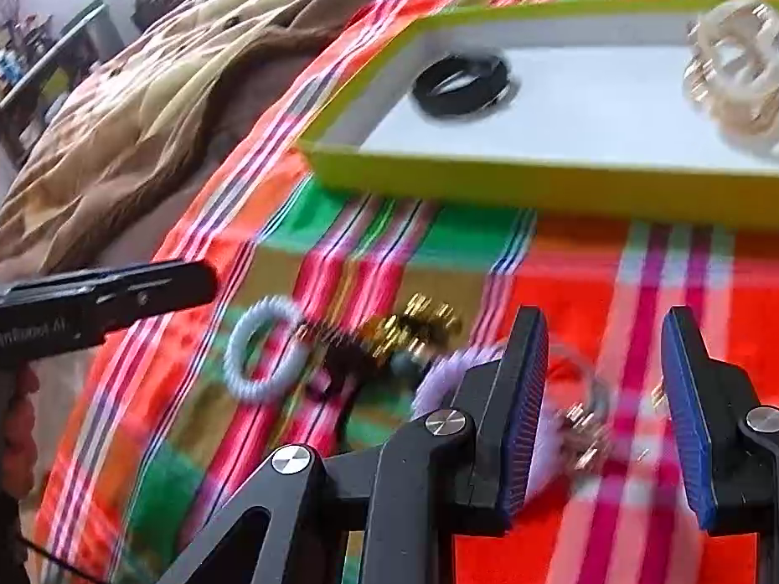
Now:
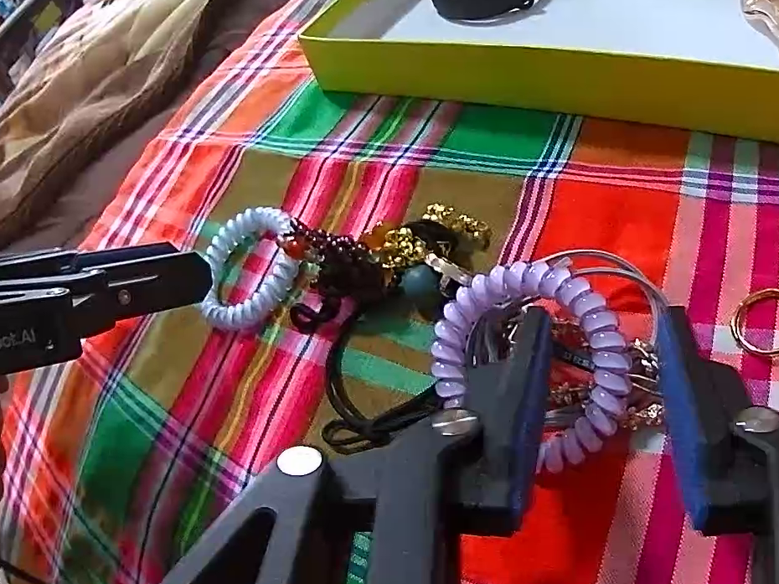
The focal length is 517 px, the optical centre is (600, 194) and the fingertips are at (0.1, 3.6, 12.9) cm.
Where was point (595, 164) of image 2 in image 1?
[548, 257]
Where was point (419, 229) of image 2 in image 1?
[404, 317]
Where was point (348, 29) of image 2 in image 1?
[339, 131]
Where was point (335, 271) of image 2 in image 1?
[337, 357]
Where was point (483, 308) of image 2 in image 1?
[455, 381]
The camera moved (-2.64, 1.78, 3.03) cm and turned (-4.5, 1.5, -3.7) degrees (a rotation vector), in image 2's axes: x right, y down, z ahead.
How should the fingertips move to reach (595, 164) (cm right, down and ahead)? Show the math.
In image 1: (548, 257)
Lens distortion: small
With the camera's turn undone = (548, 257) rotated by (4.5, -1.5, 3.7) degrees = (532, 212)
Disparity in x = 532 - 595 = -63 px
Pixels from centre = 532 - 600 = -68 px
Depth = (focal length * move right - pixels from centre * move ahead) / disparity = (517 * (-2.64) - (-68) * 3.03) / (-63) = (-1364.88 - (-206.04)) / (-63) = -1158.84 / (-63) = 18.4 cm
Right of the camera = (x - centre x) * depth / focal length = (595 - 600) * 18.4 / 517 = -0.2 cm
Down from the camera = (y - centre y) * depth / focal length = (164 - 194) * 18.4 / 517 = -1.1 cm
From the fingertips = (right, down, depth) - fingertips = (-0.2, -1.1, 18.4) - (0.1, 3.6, 12.9) = (-0.3, -4.7, 5.5) cm
Between the fingers? no
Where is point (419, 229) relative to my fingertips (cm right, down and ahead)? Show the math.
In image 1: (404, 317)
Lens distortion: too large to triangulate
Estimated depth ≈ 15.6 cm
Right of the camera ≈ -5.7 cm
Down from the camera ≈ 1.1 cm
From the fingertips = (right, down, depth) - fingertips = (-5.7, 1.1, 15.6) - (0.1, 3.6, 12.9) = (-5.8, -2.5, 2.7) cm
Between the fingers? no
